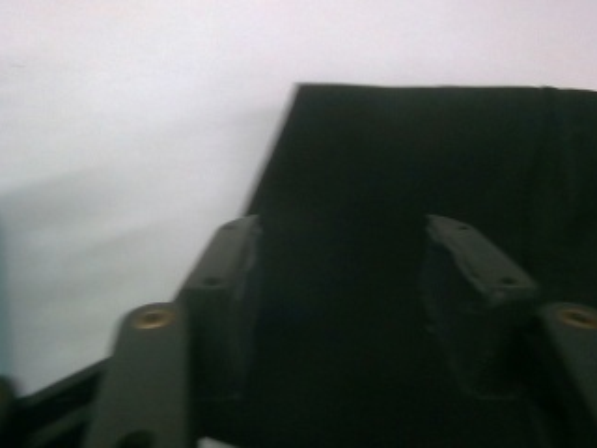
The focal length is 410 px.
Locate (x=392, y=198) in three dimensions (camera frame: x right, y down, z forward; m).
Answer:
(0.041, -0.011, 0.177)

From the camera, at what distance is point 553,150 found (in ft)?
0.657

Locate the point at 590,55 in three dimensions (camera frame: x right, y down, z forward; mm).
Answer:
(179, -103, 244)

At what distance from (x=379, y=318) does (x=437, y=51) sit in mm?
164

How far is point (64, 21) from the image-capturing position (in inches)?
8.12

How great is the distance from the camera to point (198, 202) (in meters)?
0.167

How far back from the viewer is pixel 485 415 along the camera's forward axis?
12.6cm

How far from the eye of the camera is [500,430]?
4.88 inches

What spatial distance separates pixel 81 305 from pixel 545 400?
14.1cm

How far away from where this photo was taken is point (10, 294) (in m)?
0.140

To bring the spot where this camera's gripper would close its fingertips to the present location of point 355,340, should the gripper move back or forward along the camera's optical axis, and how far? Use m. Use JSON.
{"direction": "forward", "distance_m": 0.024}

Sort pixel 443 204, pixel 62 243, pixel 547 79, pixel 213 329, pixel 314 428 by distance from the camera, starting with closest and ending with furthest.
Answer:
pixel 213 329 < pixel 314 428 < pixel 62 243 < pixel 443 204 < pixel 547 79

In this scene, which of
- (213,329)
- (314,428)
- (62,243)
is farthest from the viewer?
(62,243)

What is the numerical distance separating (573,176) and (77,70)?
24.3 centimetres

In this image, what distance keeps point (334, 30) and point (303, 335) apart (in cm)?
17.3

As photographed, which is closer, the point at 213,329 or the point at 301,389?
the point at 213,329

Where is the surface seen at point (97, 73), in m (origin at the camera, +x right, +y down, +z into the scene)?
(-0.095, -0.071, 0.192)

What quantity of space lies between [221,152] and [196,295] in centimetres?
11.9

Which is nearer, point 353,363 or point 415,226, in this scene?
point 353,363

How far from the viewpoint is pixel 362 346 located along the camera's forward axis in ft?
0.447

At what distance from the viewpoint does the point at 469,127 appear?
20.2 centimetres

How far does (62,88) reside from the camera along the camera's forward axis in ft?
0.611

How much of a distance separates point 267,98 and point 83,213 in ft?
0.322

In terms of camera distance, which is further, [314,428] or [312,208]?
[312,208]

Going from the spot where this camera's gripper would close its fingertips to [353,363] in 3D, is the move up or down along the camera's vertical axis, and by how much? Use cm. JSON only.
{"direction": "down", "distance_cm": 3.8}

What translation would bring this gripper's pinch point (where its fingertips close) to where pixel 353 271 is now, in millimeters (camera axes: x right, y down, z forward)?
(10, 11, 42)

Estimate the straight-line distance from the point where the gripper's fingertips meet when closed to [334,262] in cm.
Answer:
4.5
